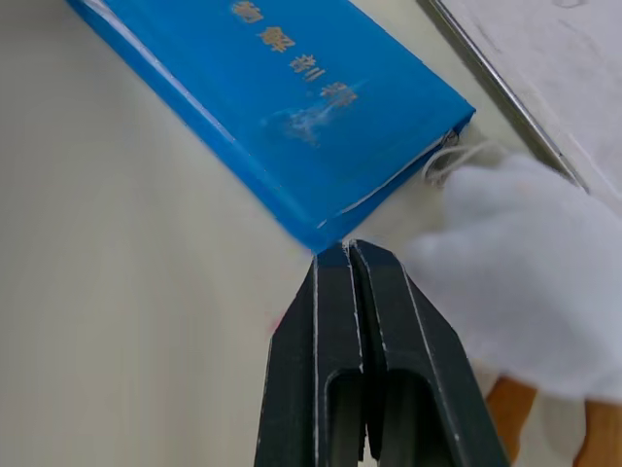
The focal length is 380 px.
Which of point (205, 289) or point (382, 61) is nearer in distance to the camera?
point (205, 289)

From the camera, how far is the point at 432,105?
0.154 m

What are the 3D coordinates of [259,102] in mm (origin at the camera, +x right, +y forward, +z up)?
(-19, 141, 47)

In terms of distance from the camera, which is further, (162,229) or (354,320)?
(162,229)

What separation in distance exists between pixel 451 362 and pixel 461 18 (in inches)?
7.45

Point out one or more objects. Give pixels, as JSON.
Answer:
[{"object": "white plush toy", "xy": [505, 264]}]

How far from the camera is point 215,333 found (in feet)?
0.390

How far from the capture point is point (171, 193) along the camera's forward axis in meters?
0.135

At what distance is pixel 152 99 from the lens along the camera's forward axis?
0.492ft

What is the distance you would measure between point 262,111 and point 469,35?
0.119 m

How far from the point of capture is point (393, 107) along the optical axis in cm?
15.1

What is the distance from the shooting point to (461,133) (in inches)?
6.32

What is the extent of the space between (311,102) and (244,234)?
0.187 feet

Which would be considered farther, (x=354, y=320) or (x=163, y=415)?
(x=163, y=415)

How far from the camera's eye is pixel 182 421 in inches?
4.28

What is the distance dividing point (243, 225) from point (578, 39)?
0.201 m

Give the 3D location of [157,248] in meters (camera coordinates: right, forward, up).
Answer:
(-0.050, 0.127, -0.006)

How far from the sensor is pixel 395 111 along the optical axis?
150 mm
